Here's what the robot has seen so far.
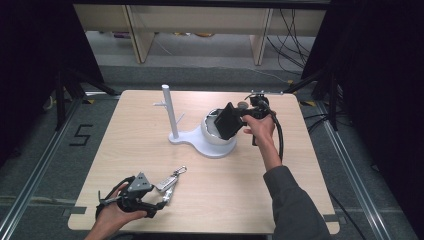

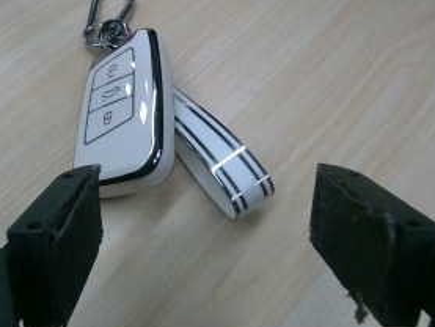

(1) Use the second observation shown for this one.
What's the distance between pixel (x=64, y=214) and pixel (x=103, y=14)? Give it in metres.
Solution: About 0.135 m, straight-line.
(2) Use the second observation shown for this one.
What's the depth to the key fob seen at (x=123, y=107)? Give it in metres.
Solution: About 0.124 m from the camera.
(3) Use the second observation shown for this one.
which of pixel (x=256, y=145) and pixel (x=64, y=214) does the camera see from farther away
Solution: The farther one is pixel (x=256, y=145).
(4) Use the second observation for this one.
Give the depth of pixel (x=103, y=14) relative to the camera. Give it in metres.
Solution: Somewhere near 0.170 m.
